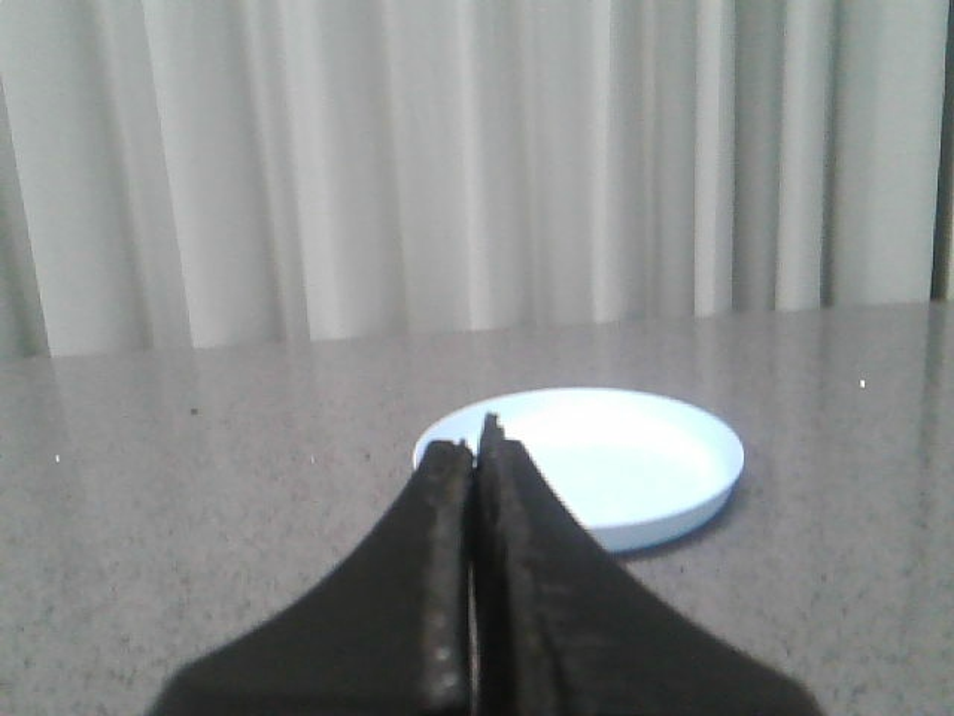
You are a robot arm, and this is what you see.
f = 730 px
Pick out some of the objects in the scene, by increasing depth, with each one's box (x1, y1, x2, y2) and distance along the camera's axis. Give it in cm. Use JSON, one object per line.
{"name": "white plate", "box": [413, 388, 744, 552], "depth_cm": 42.7}
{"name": "white curtain", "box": [0, 0, 948, 355], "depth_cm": 73.9}

